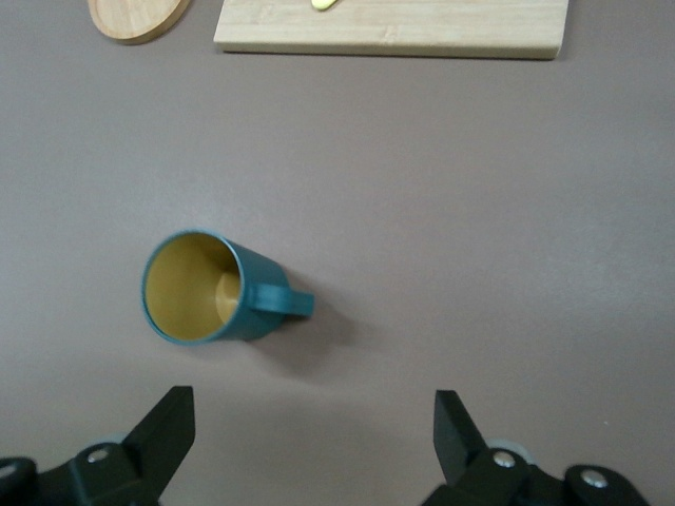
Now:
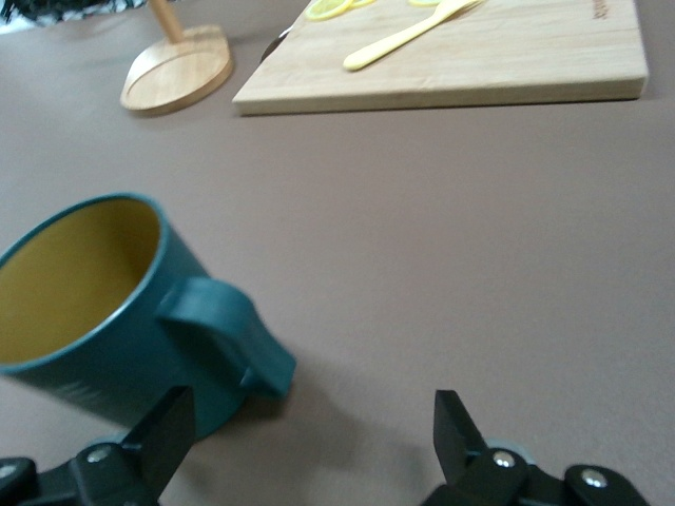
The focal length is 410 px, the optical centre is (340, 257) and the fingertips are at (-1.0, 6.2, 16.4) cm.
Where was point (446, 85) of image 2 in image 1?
[404, 41]
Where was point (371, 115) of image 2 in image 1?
[342, 61]
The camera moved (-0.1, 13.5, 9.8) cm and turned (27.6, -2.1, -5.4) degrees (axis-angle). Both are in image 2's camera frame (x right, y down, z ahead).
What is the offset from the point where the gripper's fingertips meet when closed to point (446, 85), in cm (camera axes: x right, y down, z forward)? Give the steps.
Match in image 1: (404, 41)
Lens distortion: small
Corrected for the turn = (404, 41) rotated by (-27.6, 2.1, 5.4) degrees = (421, 262)
Shift in y = 262 - 85 = 177 px
Pixels from centre = 262 - 257 = 5 px
Depth = (focal length * move down - pixels from centre * move ahead) / shift = (410 * 13.5 - 5 * 9.8) / 177 = (5535 - 49) / 177 = 5486 / 177 = 31.0 cm
Right of the camera = (x - centre x) * depth / focal length = (446 - 340) * 31.0 / 410 = 8.0 cm
Down from the camera = (y - centre y) * depth / focal length = (85 - 257) * 31.0 / 410 = -13.0 cm
Offset = (right, down, depth) - fingertips = (8.0, -13.0, 31.0) - (-1.0, 6.2, 16.4) = (9.0, -19.2, 14.6) cm
Is that point where the fingertips would close? no
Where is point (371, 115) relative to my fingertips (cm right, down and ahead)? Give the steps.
Match in image 1: (342, 61)
Lens distortion: small
Corrected for the turn = (342, 61) rotated by (-27.6, 2.1, 5.4) degrees = (364, 273)
Shift in y = 273 - 115 = 158 px
Pixels from centre = 273 - 257 = 16 px
Depth = (focal length * move down - pixels from centre * move ahead) / shift = (410 * 13.5 - 16 * 9.8) / 158 = (5535 - 156.8) / 158 = 5378.2 / 158 = 34.0 cm
Right of the camera = (x - centre x) * depth / focal length = (371 - 340) * 34.0 / 410 = 2.6 cm
Down from the camera = (y - centre y) * depth / focal length = (115 - 257) * 34.0 / 410 = -11.8 cm
Offset = (right, down, depth) - fingertips = (2.6, -11.8, 34.0) - (-1.0, 6.2, 16.4) = (3.6, -18.0, 17.6) cm
Is that point where the fingertips would close? no
